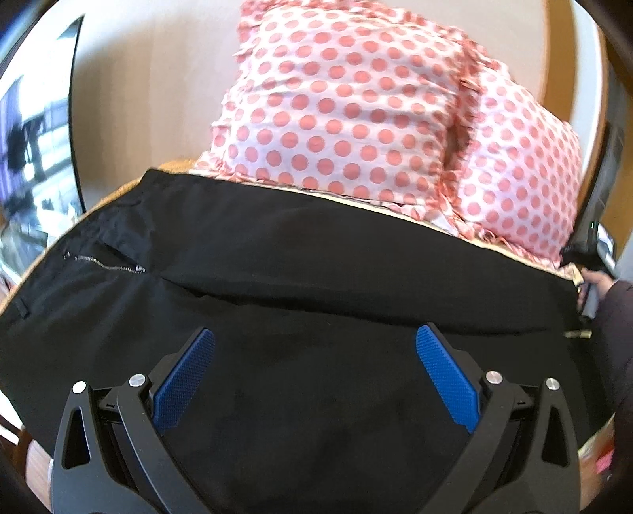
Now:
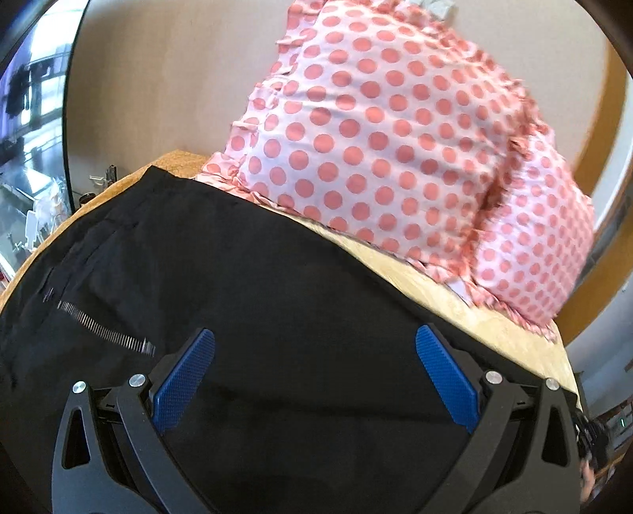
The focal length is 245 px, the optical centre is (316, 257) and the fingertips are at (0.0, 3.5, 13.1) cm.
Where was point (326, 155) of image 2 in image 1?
[285, 127]
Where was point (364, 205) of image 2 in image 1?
[327, 160]
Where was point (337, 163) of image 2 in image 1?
[296, 131]
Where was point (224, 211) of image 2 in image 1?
[209, 187]
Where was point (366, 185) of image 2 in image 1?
[324, 143]
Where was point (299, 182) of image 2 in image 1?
[269, 154]
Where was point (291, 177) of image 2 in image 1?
[262, 152]
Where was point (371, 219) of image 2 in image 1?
[336, 171]
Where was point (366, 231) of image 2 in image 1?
[336, 184]
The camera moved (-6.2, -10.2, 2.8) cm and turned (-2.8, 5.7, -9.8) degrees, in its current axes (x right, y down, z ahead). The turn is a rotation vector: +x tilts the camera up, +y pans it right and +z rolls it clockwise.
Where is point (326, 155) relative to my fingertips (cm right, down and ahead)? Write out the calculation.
Same point in image 1: (285, 127)
Lens distortion: too large to triangulate
Depth ≈ 32.7 cm
Right of the camera ≈ 1.4 cm
Down from the camera ≈ -14.6 cm
From the fingertips = (right, down, depth) − fingertips = (1.4, -14.6, 32.7) − (0.0, 3.5, 13.1) = (1.4, -18.1, 19.6) cm
Between the fingers? no
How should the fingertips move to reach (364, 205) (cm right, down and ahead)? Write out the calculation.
Same point in image 1: (327, 160)
Lens distortion: too large to triangulate
Depth ≈ 35.4 cm
Right of the camera ≈ 7.1 cm
Down from the camera ≈ -7.8 cm
From the fingertips = (right, down, depth) − fingertips = (7.1, -7.8, 35.4) − (0.0, 3.5, 13.1) = (7.1, -11.3, 22.3) cm
Between the fingers? no
